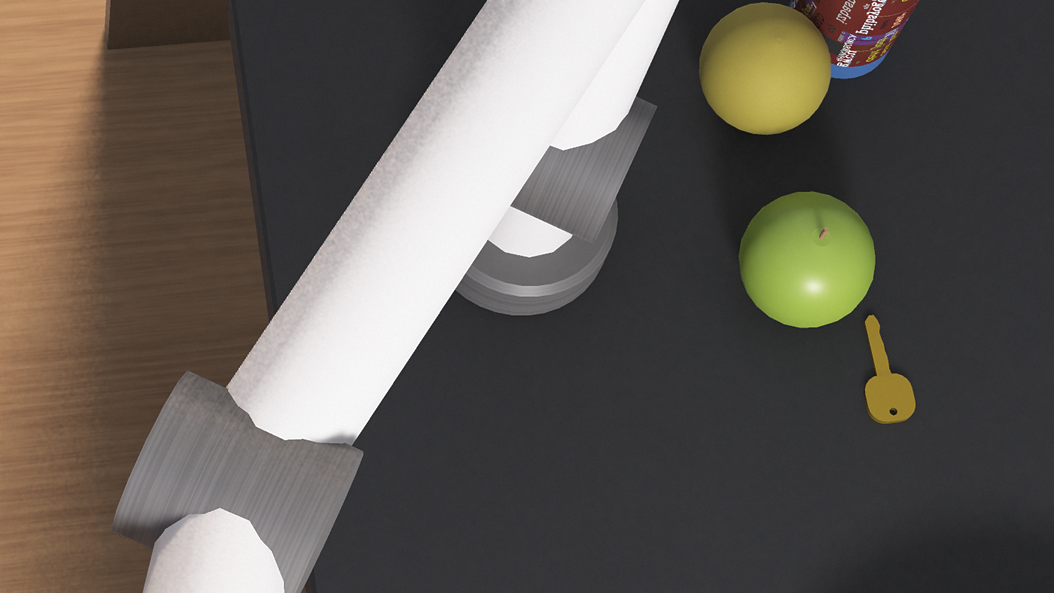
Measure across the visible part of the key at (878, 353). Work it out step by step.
Actual span ≈ 5.7 cm
Endpoints: (870, 315), (894, 422)
Apparent span = √((894 - 870)² + (422 - 315)²) = 110 px
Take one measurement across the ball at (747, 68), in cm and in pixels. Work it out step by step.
Actual span ≈ 6.5 cm
Endpoints: (699, 68), (830, 68)
Apparent span = 830 - 699 = 131 px
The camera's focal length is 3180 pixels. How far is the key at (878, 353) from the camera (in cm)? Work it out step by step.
Depth = focal length × actual span / apparent span = 3180 × 5.7 / 110 = 164.8 cm
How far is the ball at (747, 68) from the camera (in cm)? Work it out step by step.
Depth = focal length × actual span / apparent span = 3180 × 6.5 / 131 = 157.8 cm
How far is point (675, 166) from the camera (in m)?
1.619
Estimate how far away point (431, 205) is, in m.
1.263
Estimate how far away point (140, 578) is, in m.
2.267
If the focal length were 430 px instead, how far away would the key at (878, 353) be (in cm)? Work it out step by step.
Depth = focal length × actual span / apparent span = 430 × 5.7 / 110 = 22.3 cm
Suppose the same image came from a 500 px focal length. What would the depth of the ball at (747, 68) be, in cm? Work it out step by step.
Depth = focal length × actual span / apparent span = 500 × 6.5 / 131 = 24.8 cm
